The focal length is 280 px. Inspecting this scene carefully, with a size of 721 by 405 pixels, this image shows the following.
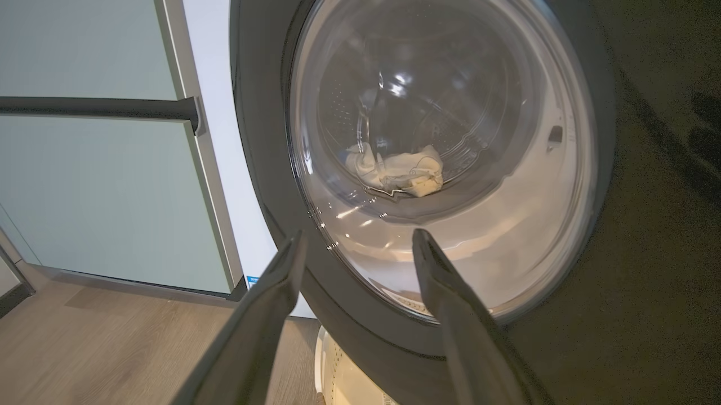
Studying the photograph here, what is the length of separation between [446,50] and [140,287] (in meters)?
0.91

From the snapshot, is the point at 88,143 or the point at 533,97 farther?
the point at 88,143

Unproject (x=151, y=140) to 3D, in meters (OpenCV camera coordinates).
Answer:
(-0.320, -0.088, 0.420)

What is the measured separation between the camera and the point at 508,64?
334 millimetres

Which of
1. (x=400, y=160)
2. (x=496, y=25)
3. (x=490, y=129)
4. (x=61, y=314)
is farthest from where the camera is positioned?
(x=61, y=314)

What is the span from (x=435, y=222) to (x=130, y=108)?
501 millimetres

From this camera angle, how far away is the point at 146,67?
361 millimetres

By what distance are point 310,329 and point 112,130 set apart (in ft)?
1.77

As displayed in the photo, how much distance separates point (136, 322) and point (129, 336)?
0.04 meters

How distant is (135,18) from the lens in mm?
330

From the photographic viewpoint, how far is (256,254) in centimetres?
53.2

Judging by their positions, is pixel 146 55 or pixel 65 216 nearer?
pixel 146 55

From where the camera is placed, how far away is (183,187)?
46.4cm

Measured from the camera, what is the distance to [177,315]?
26.52 inches

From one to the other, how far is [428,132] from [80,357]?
0.86 meters

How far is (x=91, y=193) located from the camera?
49.3 cm

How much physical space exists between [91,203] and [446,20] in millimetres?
676

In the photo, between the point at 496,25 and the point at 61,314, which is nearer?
the point at 496,25

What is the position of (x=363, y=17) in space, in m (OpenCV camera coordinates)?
(0.006, -0.213, 0.321)

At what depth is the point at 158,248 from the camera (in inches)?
21.91

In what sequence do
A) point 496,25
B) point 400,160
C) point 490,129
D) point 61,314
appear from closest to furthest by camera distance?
point 496,25 < point 490,129 < point 400,160 < point 61,314

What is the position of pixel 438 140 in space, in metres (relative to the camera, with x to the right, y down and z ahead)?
(0.134, -0.094, 0.461)

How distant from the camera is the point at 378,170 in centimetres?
51.1
